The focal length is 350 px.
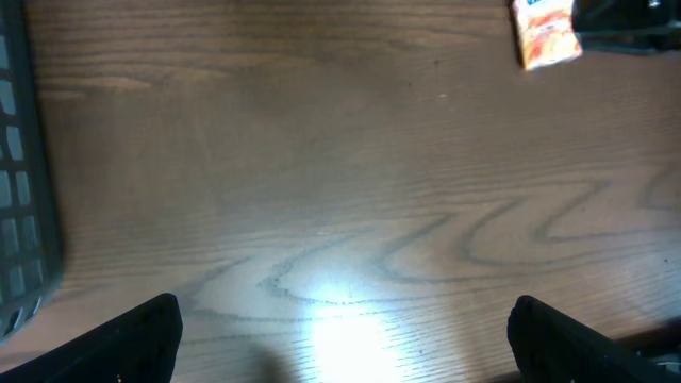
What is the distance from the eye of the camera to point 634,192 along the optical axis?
15.93 inches

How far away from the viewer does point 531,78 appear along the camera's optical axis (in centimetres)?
38.2

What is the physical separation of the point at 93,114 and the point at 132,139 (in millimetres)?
42

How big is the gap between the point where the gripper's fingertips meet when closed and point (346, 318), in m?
0.29

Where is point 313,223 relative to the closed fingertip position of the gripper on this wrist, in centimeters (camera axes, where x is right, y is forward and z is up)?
(-2.9, 26.1, 0.2)

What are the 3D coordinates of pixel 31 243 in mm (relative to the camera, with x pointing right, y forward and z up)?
(-253, 278, -41)

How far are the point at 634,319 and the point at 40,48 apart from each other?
0.70 metres

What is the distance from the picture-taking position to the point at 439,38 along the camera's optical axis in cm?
36.7

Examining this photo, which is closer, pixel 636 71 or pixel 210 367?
pixel 210 367

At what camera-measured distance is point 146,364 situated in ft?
0.27

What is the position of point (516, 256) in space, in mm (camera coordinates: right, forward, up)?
(196, 387, -72)

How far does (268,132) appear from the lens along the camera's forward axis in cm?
34.7

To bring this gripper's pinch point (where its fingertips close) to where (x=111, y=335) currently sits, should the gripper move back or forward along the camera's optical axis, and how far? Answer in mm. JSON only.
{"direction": "back", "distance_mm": 26}

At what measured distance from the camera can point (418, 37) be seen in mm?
364

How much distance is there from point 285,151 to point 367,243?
0.417ft

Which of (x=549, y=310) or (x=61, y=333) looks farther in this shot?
(x=61, y=333)

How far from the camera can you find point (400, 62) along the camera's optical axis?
362 millimetres

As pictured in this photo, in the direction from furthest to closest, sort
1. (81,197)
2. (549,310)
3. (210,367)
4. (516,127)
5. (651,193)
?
1. (651,193)
2. (516,127)
3. (210,367)
4. (81,197)
5. (549,310)

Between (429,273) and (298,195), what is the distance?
165 mm

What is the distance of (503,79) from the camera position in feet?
1.24

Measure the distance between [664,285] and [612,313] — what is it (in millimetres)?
76

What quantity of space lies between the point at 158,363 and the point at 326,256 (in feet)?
0.91

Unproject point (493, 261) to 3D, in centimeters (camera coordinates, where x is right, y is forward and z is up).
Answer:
(16.8, 38.4, -7.6)

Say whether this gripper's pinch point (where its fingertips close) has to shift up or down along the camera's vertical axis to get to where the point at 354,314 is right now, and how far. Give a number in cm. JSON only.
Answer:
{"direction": "down", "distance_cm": 9.4}

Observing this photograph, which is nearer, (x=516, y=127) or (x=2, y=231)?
(x=2, y=231)

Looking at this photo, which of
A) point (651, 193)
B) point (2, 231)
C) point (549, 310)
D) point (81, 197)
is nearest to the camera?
point (549, 310)

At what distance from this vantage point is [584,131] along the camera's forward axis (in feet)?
1.29
